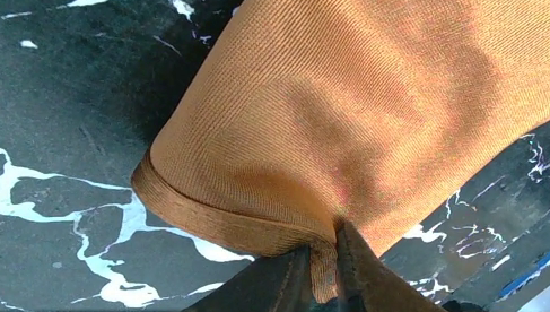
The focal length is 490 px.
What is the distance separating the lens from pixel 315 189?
12.5cm

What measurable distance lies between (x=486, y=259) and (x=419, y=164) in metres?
0.16

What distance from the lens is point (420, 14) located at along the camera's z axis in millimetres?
101

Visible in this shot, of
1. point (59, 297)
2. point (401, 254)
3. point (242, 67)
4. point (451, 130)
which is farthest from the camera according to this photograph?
point (401, 254)

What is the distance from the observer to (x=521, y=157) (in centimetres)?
19.3

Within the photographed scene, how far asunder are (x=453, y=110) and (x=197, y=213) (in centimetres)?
6.7

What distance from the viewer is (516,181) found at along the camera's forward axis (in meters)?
0.21

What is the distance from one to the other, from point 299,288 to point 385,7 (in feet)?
0.20

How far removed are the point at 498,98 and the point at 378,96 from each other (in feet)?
0.10

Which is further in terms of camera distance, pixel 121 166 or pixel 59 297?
pixel 59 297

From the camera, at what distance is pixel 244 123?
0.11m

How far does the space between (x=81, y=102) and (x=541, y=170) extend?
0.627ft

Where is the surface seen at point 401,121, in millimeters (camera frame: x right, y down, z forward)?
(32, -9, 119)

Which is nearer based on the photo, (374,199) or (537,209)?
(374,199)

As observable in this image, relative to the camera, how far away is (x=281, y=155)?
4.55 inches

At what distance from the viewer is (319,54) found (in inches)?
4.04

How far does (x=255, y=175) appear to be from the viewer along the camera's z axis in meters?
0.12

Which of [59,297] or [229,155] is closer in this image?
[229,155]

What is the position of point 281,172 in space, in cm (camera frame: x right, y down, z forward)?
(0.2, 0.4, 11.8)

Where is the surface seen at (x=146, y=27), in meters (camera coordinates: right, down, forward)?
(-0.025, -0.025, 0.099)

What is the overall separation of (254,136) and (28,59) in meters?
0.04

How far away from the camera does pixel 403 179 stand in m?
0.13

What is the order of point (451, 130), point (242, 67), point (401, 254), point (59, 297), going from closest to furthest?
point (242, 67), point (451, 130), point (59, 297), point (401, 254)
